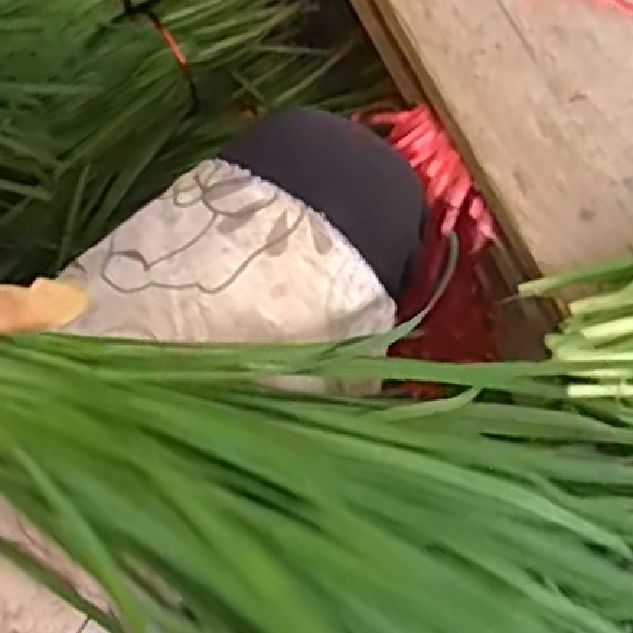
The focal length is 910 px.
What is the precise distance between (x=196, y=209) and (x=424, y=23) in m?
0.186

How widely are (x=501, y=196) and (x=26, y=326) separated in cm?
25.4

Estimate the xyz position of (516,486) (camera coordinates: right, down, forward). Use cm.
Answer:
(8.0, 7.0, 37.4)

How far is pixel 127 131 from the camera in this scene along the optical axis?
632 mm

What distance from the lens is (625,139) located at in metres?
0.493

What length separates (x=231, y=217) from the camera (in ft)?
1.306

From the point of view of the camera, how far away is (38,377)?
31.0 cm

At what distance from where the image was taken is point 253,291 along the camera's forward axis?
0.393m

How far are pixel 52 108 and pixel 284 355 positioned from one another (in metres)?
0.326

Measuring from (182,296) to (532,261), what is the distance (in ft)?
0.586

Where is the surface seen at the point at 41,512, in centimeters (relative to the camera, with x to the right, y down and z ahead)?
(-9.6, 6.8, 30.1)

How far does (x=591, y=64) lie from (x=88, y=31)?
331mm

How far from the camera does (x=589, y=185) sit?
0.476m

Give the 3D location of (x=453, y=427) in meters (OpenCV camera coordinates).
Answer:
(0.056, 0.047, 0.385)

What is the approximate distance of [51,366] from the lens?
313 mm

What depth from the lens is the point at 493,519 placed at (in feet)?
1.174

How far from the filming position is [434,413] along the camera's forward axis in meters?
0.388
